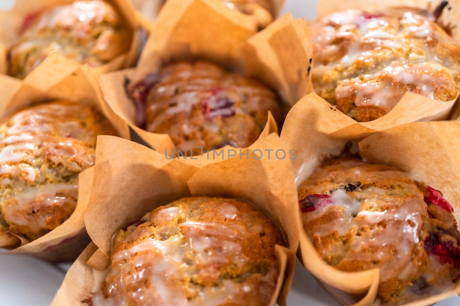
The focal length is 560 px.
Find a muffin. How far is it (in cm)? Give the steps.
Pixel: (203, 106)
Edges: (130, 96), (279, 114)
Span in pixels = √((279 - 130)² + (114 - 96)²) = 150 px
Real span ≈ 6.8 cm
Depth = focal length · real span / span in pixels = 560 · 6.8 / 150 = 25.4 cm
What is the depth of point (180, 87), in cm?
25.6
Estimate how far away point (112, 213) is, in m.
0.224
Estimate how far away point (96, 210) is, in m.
0.218
